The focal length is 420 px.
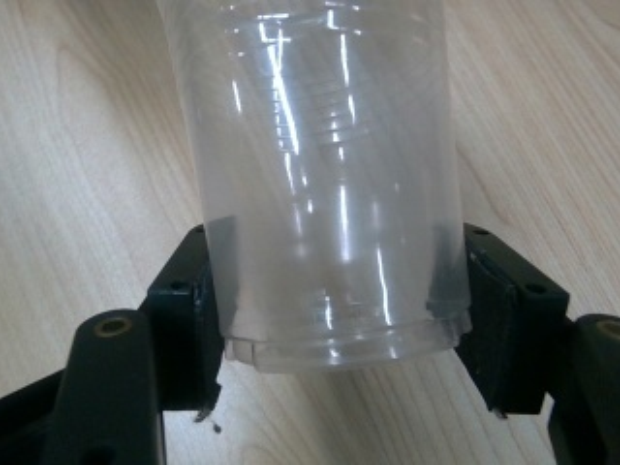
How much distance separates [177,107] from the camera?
0.552ft

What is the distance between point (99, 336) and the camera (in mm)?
64

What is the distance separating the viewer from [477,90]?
0.587 feet

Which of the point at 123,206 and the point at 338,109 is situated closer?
the point at 338,109

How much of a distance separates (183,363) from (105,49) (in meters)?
0.15

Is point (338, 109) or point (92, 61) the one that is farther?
point (92, 61)

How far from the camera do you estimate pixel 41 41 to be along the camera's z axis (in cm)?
16.8

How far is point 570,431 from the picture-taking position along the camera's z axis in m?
0.07

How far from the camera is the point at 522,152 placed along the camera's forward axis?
177 millimetres

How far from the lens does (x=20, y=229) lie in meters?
0.16

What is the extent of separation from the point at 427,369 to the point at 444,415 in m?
0.02

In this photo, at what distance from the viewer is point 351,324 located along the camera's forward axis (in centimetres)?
6.8

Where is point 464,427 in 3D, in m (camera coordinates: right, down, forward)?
(0.058, 0.073, 0.161)

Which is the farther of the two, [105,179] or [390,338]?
[105,179]

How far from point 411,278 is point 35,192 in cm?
15.4

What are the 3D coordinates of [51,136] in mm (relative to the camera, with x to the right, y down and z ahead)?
(-103, -38, 163)

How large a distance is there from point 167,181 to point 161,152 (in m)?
0.01

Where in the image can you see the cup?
[334, 183]
